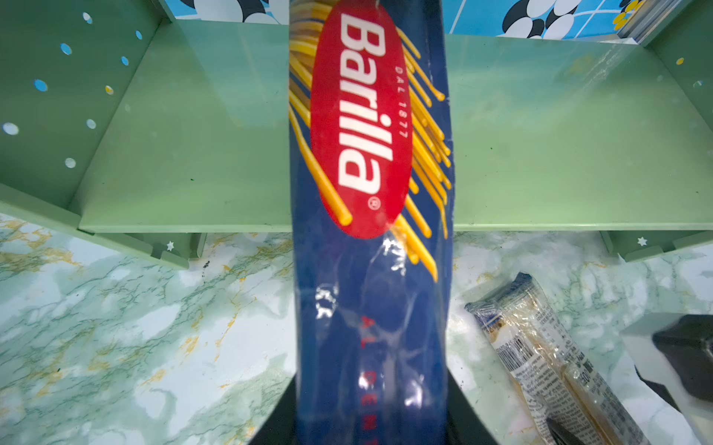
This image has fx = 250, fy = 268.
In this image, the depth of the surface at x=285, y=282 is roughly 270 mm.
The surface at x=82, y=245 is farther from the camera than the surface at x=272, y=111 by 72 mm.
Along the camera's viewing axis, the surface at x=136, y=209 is 159 mm out.
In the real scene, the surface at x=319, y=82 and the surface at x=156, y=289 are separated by 299 mm, point to point.
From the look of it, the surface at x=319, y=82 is 72 mm from the camera.
